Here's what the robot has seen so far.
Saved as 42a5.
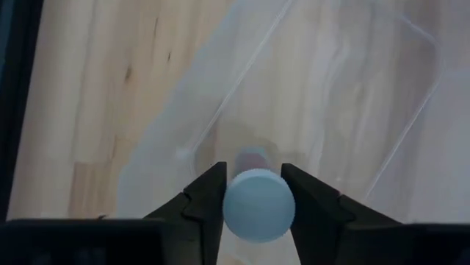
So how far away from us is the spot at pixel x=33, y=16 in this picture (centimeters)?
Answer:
~15.0 centimetres.
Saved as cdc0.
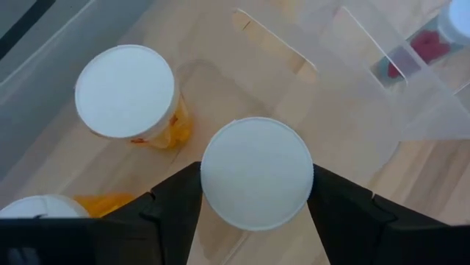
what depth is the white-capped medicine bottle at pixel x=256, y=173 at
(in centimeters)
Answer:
~8.9 centimetres.
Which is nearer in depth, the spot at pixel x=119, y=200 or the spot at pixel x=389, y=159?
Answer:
The spot at pixel x=119, y=200.
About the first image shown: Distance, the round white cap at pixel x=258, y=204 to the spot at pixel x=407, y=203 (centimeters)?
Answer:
~13.9 centimetres.
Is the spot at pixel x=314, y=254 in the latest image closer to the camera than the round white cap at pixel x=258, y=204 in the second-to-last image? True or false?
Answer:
False.
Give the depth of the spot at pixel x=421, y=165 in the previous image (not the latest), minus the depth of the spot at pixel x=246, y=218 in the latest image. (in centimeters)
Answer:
7.3 centimetres.
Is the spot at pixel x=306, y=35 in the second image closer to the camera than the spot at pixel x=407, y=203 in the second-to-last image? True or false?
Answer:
False.
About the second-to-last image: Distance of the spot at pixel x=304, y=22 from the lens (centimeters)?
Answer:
~16.0 centimetres.
